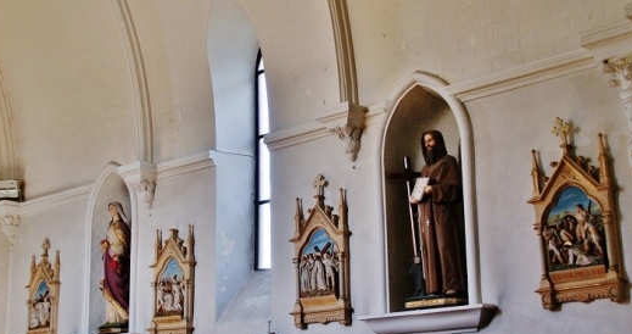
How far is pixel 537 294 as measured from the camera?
24.6ft

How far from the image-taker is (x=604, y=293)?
23.3 feet

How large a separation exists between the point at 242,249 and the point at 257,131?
55.2 inches

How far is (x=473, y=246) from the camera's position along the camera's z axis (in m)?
7.95

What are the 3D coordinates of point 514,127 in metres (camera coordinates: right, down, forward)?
(1.57, -0.31, 7.91)

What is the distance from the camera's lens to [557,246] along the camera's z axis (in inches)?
294

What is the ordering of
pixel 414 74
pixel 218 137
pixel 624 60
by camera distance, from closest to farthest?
1. pixel 624 60
2. pixel 414 74
3. pixel 218 137

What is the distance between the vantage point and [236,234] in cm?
1034

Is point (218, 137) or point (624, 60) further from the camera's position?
point (218, 137)

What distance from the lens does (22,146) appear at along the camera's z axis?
12754 millimetres

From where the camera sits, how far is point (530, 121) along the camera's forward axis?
783 centimetres

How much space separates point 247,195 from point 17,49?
3.92m

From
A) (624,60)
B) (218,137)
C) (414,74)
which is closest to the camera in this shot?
(624,60)

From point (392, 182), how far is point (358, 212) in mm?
413

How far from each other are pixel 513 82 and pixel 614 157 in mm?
1070

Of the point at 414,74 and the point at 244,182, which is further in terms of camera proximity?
the point at 244,182

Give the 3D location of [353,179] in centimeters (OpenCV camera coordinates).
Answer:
(34, 12, 895)

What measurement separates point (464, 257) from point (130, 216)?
15.1 feet

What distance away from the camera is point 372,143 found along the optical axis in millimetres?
8892

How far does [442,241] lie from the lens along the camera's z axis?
8189mm

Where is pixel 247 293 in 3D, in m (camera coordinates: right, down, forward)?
(-0.70, 1.29, 10.07)

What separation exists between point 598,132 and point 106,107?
6.15 meters
